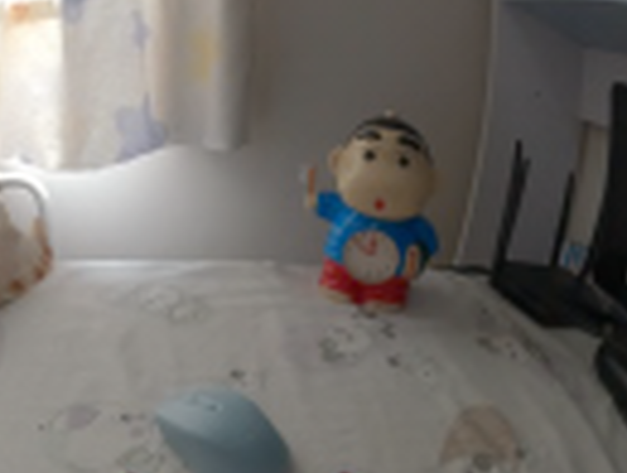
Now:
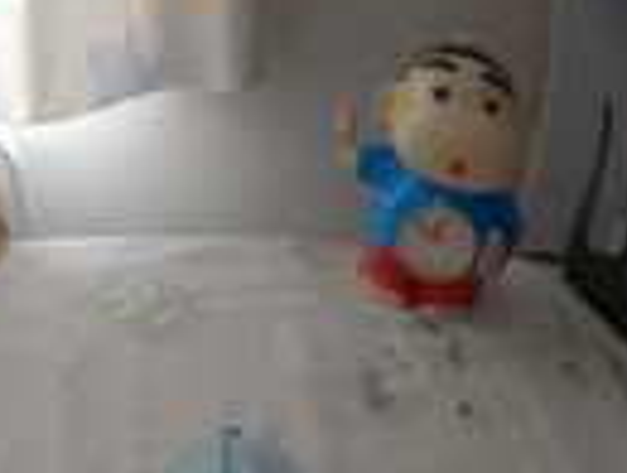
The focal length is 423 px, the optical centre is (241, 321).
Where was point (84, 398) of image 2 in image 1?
[136, 356]
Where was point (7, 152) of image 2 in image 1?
[37, 191]
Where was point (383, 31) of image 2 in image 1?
[343, 96]
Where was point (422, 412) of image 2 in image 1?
[361, 363]
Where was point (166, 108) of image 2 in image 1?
[171, 162]
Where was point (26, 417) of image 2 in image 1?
[96, 368]
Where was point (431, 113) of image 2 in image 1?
[363, 168]
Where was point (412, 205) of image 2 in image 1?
[353, 231]
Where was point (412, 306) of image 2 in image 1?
[357, 302]
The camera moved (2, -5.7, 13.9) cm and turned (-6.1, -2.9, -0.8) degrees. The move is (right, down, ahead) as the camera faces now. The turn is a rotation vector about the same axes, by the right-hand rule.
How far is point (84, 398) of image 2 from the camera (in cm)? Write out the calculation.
In image 1: (136, 356)
Lens distortion: too large to triangulate
Depth by eye ≈ 24.4 cm
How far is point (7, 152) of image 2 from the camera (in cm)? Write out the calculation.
In image 1: (37, 191)
Lens distortion: too large to triangulate
Depth by eye ≈ 52.1 cm
